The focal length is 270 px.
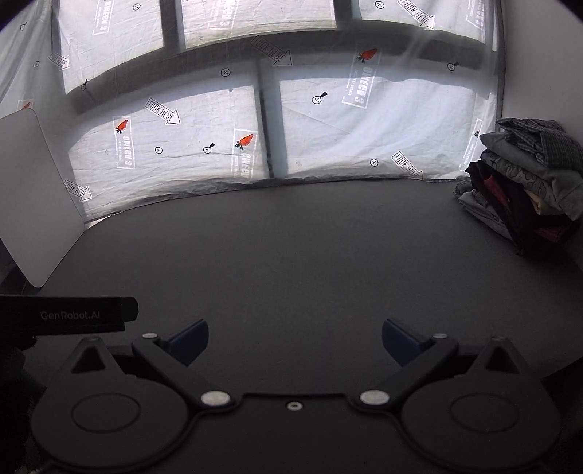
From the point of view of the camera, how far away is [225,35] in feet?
1.862

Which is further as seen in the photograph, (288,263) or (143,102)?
(143,102)

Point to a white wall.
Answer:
(539,73)

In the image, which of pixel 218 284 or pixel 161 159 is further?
pixel 161 159

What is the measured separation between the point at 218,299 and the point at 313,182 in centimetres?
52.4

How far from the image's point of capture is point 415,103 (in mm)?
688

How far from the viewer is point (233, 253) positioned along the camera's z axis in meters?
0.589

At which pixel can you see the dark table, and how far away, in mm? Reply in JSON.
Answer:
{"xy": [292, 255], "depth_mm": 565}

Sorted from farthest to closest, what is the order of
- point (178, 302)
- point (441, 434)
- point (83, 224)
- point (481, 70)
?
point (83, 224) > point (481, 70) > point (178, 302) > point (441, 434)

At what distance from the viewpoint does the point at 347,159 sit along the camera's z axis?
2.711 ft

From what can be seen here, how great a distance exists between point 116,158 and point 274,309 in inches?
31.95

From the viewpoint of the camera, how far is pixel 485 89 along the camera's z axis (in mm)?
610

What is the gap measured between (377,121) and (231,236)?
0.554 meters

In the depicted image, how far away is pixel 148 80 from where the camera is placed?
62.0cm

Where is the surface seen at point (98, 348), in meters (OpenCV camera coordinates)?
(-0.066, 0.032, 0.069)

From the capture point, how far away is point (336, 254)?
55.5cm

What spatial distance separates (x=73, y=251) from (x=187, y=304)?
59.1cm

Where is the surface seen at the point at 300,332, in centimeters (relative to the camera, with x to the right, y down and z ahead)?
(0.7, 12.6, 41.1)

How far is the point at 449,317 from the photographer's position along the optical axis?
396 mm
